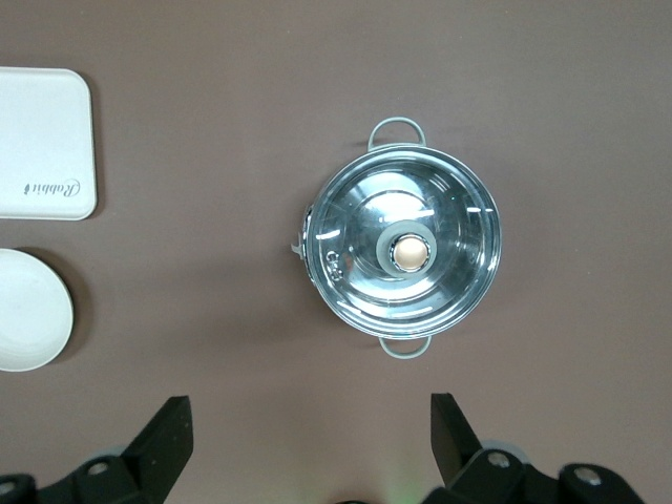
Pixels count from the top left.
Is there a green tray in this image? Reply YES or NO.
NO
lidded pot visible? Reply YES or NO.
YES
